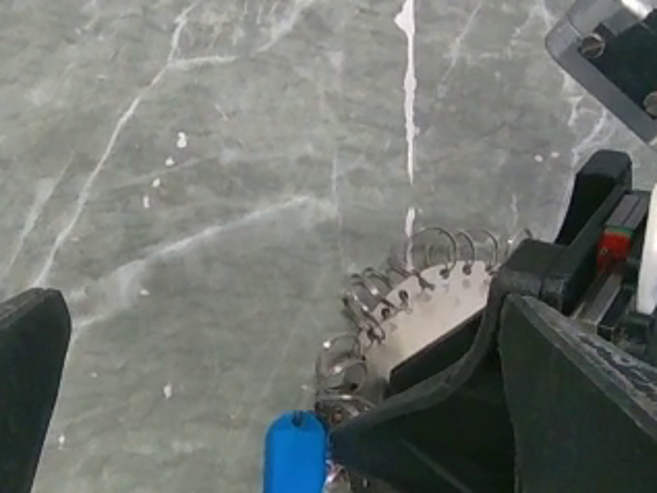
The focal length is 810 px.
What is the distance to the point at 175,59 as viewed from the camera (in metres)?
0.33

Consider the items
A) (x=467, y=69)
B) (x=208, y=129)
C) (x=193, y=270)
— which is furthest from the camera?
(x=467, y=69)

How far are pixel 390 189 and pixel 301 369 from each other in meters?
0.09

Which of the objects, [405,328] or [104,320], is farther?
[405,328]

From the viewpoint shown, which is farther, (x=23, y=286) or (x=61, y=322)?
(x=23, y=286)

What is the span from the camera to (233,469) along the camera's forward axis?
0.922 feet

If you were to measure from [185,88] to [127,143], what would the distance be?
1.44 inches

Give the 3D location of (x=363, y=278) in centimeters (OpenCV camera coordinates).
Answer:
(1.4, 1.3, 32.8)

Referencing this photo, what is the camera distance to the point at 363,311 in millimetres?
323

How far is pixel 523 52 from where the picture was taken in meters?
0.41

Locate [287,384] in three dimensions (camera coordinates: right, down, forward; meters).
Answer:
(-0.015, 0.050, 0.300)

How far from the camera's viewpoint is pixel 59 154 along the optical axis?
0.969ft

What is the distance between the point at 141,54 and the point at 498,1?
0.20 meters

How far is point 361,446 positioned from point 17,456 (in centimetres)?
15.1

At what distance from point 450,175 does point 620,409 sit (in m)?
0.28

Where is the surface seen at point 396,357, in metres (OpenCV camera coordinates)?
(0.027, 0.043, 0.321)

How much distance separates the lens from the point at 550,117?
1.321 feet

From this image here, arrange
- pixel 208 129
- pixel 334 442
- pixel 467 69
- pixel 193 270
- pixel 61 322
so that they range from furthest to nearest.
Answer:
pixel 467 69
pixel 208 129
pixel 193 270
pixel 334 442
pixel 61 322

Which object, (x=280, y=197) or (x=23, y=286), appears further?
(x=280, y=197)

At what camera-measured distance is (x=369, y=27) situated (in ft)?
1.24

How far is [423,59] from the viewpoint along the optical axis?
0.38m

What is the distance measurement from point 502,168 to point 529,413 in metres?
0.26

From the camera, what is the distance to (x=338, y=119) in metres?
0.35
